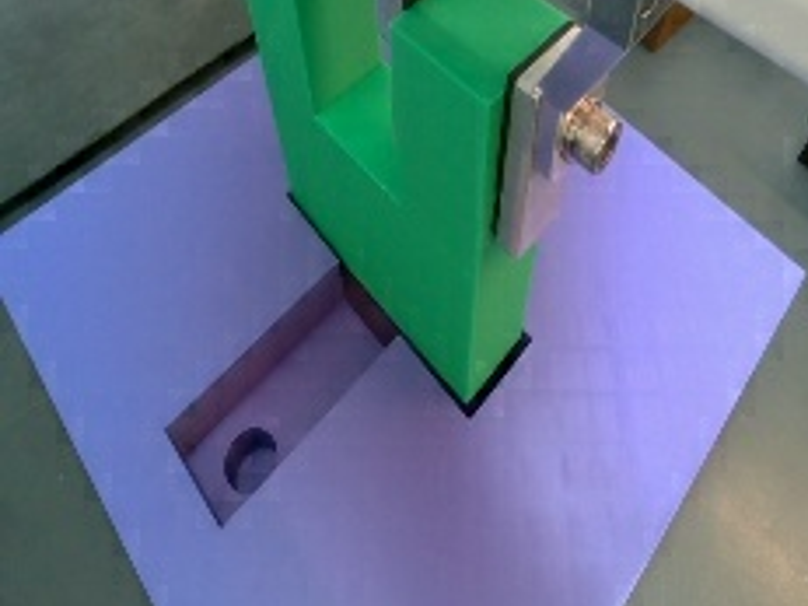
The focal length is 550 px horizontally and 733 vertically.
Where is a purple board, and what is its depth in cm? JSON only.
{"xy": [410, 558], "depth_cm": 16.6}
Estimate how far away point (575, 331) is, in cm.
20.2
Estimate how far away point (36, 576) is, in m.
0.21
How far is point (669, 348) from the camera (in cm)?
20.0
